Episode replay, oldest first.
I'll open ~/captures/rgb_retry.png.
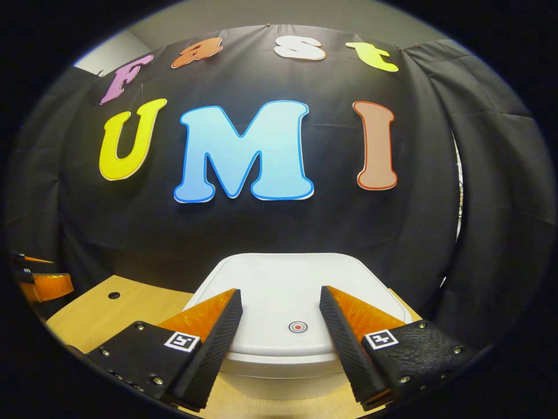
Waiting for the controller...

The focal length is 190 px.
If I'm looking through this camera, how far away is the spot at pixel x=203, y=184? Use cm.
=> 41.7 centimeters
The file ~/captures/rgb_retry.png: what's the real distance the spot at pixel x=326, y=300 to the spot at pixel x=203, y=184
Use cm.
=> 39.3 centimeters
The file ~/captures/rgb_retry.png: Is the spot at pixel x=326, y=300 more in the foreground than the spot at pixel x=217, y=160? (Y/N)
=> Y
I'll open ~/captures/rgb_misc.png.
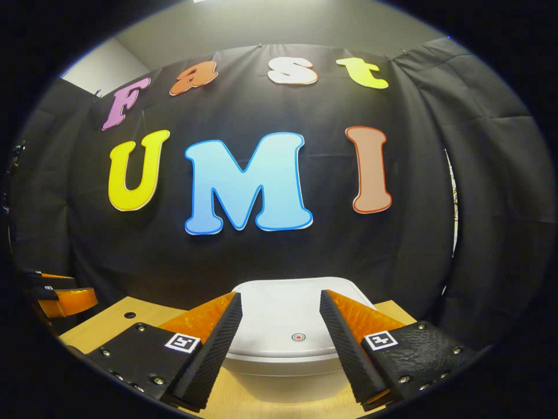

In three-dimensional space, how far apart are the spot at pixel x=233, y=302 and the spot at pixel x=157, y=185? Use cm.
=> 51.7 centimeters
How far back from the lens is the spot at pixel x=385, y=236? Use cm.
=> 51.2 centimeters
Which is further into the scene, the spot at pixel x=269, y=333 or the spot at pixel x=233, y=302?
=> the spot at pixel x=269, y=333
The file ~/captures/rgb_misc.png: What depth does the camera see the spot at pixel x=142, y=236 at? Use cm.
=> 48.5 centimeters
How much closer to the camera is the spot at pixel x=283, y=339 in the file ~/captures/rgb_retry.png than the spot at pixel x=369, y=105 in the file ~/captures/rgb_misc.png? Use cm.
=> 39.4 centimeters
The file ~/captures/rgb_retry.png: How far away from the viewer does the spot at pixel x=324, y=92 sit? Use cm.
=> 41.4 centimeters
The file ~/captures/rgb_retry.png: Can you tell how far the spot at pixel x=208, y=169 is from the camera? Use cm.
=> 41.5 centimeters
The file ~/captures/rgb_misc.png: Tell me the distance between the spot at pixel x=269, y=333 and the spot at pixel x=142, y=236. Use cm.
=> 55.4 centimeters
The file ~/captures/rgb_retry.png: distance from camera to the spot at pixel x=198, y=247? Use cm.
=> 46.0 centimeters
